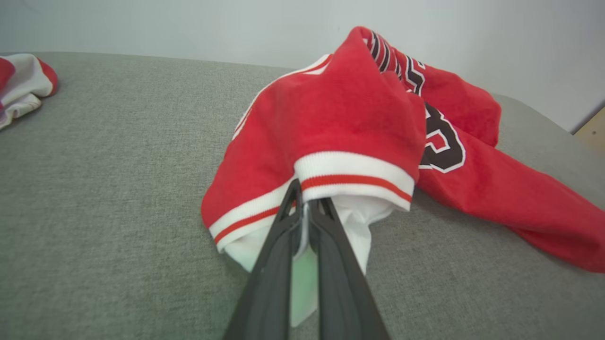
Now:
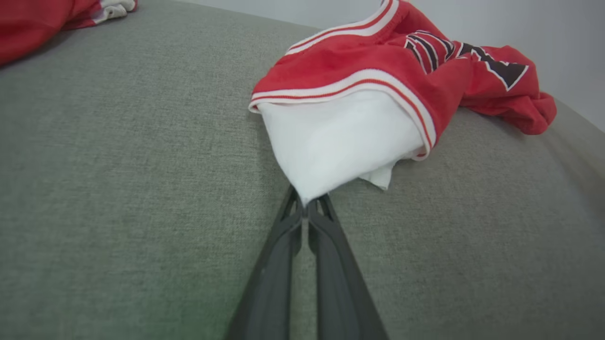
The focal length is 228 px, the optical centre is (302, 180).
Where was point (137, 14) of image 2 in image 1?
[56, 98]
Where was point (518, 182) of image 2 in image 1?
[517, 272]
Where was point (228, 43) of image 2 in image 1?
[172, 133]
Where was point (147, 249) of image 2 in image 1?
out of view
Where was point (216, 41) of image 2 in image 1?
[157, 133]
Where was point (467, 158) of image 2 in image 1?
[464, 255]
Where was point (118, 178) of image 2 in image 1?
out of view
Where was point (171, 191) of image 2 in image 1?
out of view
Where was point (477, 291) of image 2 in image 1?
out of view
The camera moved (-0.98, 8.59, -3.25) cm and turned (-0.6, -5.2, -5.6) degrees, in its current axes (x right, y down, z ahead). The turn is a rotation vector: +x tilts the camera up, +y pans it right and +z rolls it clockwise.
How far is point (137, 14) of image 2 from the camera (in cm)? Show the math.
Match in image 1: (56, 98)
Lens distortion: too large to triangulate
Depth ≈ 22.9 cm
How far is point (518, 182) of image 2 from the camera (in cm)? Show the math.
Match in image 1: (517, 272)
Lens distortion: too large to triangulate
Depth ≈ 18.7 cm
